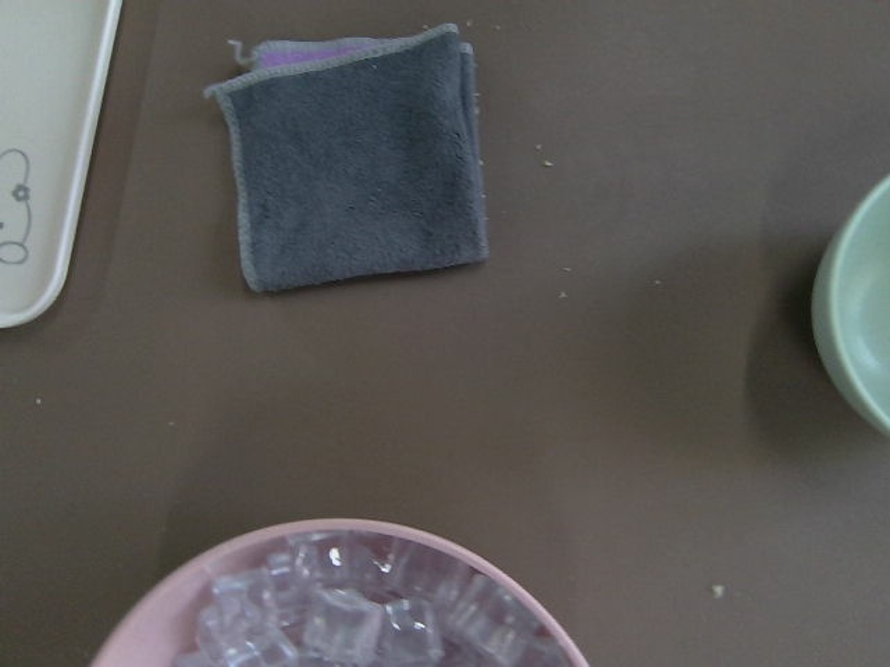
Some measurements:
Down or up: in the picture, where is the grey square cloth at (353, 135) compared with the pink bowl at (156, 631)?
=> up
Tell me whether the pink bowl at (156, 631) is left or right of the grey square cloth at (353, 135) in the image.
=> left
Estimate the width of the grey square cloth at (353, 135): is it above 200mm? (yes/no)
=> no
